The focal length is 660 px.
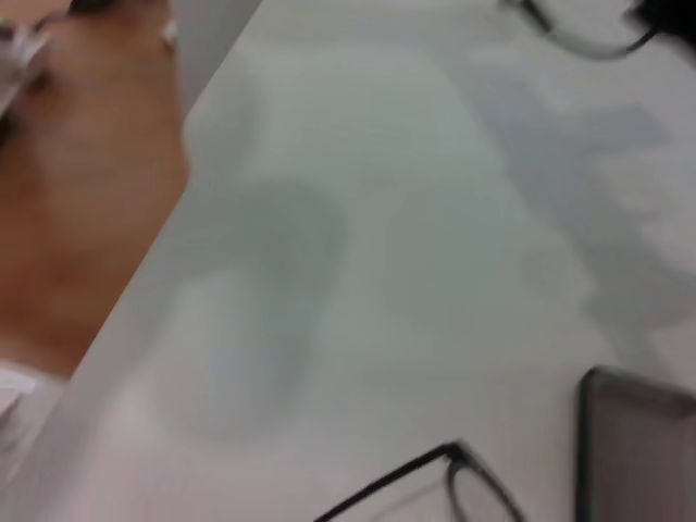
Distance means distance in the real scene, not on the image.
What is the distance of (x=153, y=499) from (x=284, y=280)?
0.136 metres

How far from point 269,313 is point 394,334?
71 mm

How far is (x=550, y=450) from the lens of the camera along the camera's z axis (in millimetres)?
349

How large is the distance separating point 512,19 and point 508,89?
9.8cm

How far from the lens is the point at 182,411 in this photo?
1.062ft

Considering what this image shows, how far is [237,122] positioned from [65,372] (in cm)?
20.1

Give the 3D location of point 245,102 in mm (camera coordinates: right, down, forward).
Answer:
(-76, -111, 458)

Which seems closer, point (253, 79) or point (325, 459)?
point (325, 459)

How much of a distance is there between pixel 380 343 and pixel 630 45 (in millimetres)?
403

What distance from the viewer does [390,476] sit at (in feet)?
1.067

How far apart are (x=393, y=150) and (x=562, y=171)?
0.416ft

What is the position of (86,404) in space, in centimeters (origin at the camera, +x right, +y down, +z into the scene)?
(-12.9, 6.8, 31.8)

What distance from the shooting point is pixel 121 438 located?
311 millimetres

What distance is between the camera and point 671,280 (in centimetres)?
43.9

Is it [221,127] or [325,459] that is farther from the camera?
[221,127]

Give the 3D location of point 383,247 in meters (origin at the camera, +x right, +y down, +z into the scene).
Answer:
(0.017, -0.009, 0.408)

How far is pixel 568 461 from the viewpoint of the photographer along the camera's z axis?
0.348m

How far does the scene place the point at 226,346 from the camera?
34.8cm

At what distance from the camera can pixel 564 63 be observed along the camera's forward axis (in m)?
0.559

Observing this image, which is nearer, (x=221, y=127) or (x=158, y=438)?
(x=158, y=438)

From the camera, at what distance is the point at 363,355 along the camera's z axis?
0.361 meters
